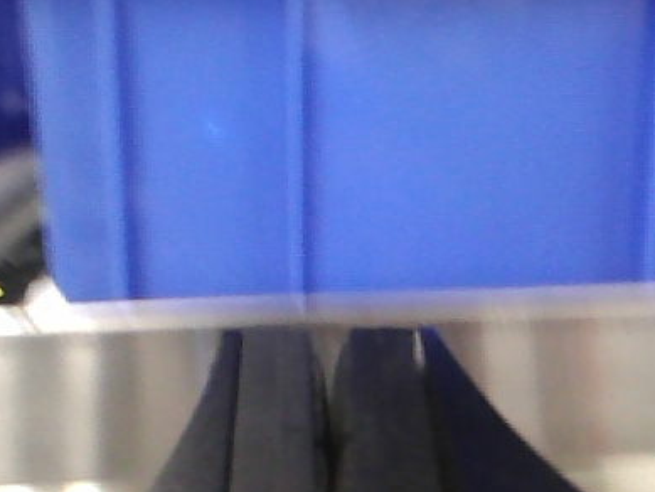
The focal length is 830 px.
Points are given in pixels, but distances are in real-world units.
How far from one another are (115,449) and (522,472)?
0.243 m

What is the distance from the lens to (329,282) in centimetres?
30.8

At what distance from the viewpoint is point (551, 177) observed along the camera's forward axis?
30.3cm

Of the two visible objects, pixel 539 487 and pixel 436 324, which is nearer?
pixel 539 487

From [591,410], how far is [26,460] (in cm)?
19.8

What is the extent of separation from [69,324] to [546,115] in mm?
184

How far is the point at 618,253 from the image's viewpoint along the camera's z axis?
31.2 cm

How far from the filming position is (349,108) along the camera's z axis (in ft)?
0.954

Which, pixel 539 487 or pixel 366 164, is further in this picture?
pixel 366 164

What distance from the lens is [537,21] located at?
0.287 m

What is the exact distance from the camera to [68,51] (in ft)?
0.942

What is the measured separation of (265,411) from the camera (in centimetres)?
9.4

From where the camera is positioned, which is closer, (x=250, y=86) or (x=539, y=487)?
(x=539, y=487)

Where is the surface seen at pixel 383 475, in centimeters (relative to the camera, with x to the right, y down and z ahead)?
(0.5, 2.2, 8.3)

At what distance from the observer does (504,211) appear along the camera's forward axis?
305mm

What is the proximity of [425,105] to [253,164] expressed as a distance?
6.5 centimetres

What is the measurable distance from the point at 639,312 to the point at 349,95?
12.6 cm

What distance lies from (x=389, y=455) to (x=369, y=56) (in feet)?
0.718

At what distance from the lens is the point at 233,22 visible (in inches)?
11.09

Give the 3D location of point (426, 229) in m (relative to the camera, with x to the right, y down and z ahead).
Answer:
(0.036, -0.006, 0.304)

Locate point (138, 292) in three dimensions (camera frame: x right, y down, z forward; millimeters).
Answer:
(-68, 17, 302)
